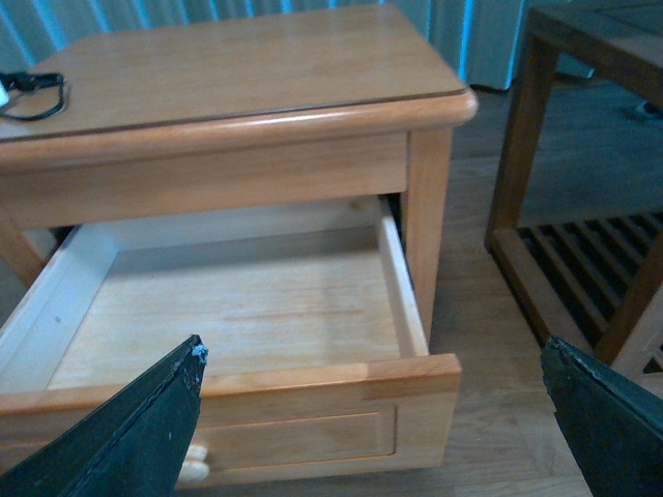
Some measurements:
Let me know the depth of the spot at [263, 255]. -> 49.9 cm
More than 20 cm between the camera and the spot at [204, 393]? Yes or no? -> yes
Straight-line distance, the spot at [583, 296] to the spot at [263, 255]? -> 55.7 cm
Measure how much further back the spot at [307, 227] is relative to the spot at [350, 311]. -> 9.4 cm
